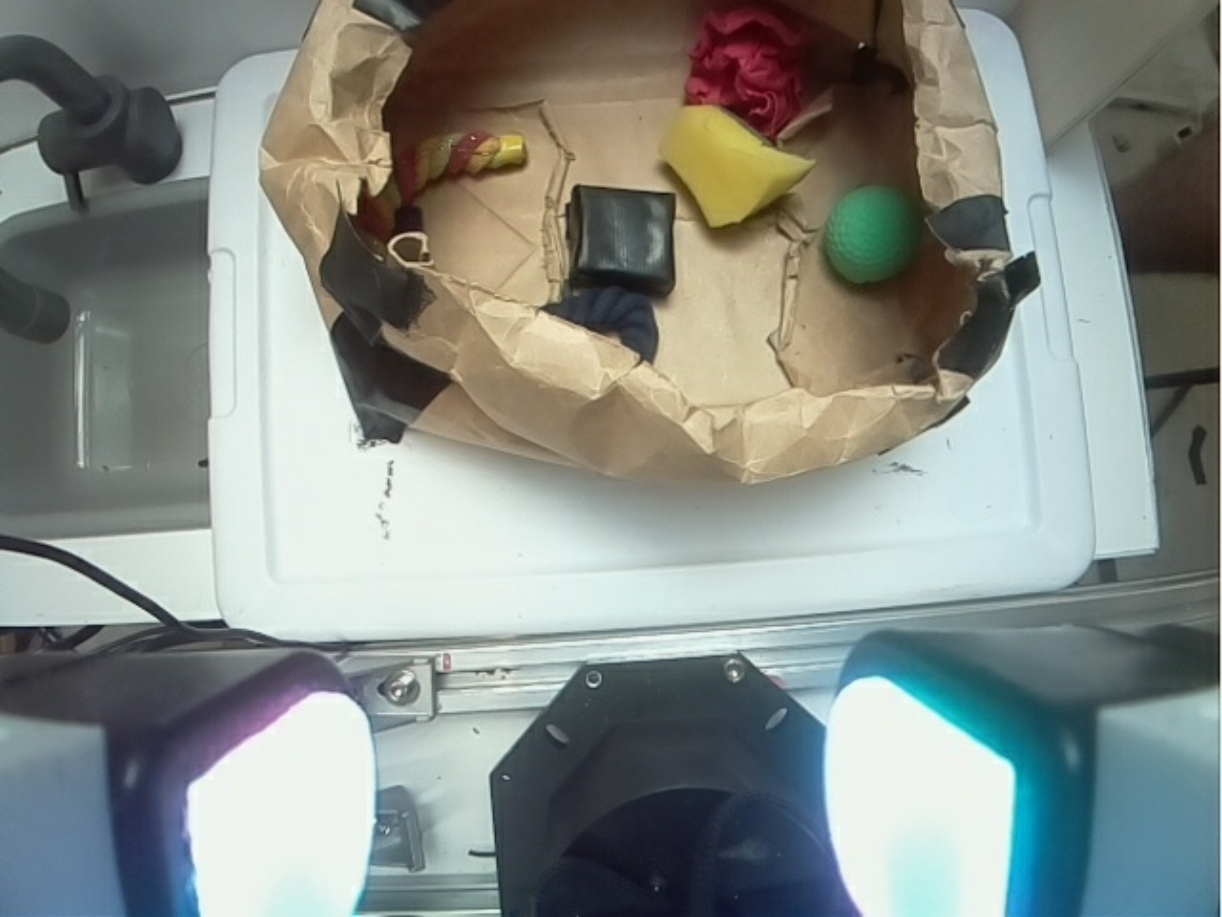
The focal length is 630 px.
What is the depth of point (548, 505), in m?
0.30
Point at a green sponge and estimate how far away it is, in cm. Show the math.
Position in the image: (873, 234)
Edges: (825, 234), (919, 234)
Apparent size = 919 - 825 = 94 px
Real size ~ 3.9 cm
Depth = focal length * real size / apparent size = 630 * 3.9 / 94 = 26.1 cm
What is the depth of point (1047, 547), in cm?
28.5
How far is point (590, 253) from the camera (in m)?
0.28
